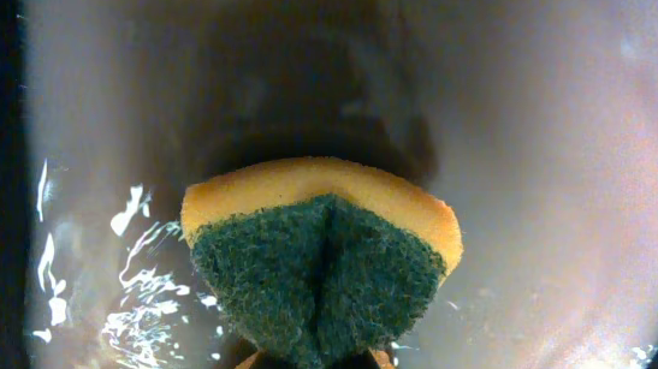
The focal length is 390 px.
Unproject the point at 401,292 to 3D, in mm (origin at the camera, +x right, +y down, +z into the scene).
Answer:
(13, 20, 72)

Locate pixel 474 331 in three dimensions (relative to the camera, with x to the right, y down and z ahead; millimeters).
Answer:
(41, 42, 110)

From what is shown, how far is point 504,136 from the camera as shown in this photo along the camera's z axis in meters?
0.093

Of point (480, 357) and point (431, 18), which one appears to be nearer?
point (431, 18)

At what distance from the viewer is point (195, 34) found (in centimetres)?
7.9

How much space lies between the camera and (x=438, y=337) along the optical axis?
0.360 feet

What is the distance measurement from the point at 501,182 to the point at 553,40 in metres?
0.033

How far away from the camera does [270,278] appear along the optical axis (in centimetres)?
7.0

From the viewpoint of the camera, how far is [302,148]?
8.9 centimetres

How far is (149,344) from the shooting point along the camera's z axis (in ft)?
0.331

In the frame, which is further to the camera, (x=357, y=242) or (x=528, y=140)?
(x=528, y=140)

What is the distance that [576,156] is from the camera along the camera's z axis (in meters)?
0.096

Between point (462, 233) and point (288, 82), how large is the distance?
0.057 m

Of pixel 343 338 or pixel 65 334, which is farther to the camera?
pixel 65 334

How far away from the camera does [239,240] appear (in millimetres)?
69

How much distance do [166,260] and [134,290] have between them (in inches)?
0.48

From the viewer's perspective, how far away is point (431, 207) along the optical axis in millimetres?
77

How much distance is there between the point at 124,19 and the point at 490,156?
0.085m

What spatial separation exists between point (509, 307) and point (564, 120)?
0.052 meters

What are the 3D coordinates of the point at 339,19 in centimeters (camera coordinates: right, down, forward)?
(0.2, -3.4, 8.1)

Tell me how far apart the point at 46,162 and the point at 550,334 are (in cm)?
13.9
